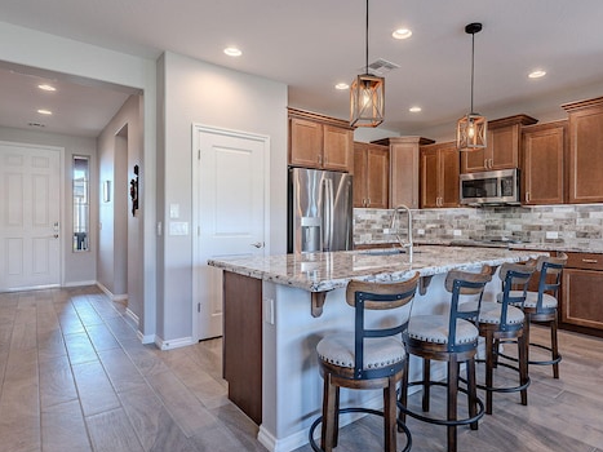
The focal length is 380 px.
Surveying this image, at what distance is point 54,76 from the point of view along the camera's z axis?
3535mm

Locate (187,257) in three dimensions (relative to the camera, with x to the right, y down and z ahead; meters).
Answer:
(-1.08, 0.31, 3.78)

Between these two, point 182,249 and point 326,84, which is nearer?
point 182,249

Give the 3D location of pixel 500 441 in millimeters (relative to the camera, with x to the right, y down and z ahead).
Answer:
(1085, 1169, 1998)

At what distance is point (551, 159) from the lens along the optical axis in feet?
14.4

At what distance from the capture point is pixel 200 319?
3.87 metres

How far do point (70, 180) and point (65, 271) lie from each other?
1.62 m

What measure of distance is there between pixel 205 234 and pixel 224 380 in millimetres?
1508

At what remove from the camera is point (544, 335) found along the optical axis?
12.6 feet

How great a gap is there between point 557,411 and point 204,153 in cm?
355

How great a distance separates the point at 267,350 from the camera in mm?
2031

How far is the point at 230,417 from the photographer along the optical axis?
7.69 feet

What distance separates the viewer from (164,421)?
7.66 ft

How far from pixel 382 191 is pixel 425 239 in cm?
110

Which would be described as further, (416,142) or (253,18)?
(416,142)

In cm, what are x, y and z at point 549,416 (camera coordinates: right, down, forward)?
(152, 117, 223)

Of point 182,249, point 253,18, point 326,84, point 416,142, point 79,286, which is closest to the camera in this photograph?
point 253,18

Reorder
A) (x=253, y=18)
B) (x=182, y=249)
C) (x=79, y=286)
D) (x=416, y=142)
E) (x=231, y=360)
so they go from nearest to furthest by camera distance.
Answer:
1. (x=231, y=360)
2. (x=253, y=18)
3. (x=182, y=249)
4. (x=416, y=142)
5. (x=79, y=286)

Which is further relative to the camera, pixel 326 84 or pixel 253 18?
pixel 326 84

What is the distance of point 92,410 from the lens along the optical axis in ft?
8.22

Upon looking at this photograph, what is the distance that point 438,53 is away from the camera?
348 cm

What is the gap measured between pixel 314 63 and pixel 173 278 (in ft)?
8.22

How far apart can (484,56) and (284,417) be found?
3.52 metres
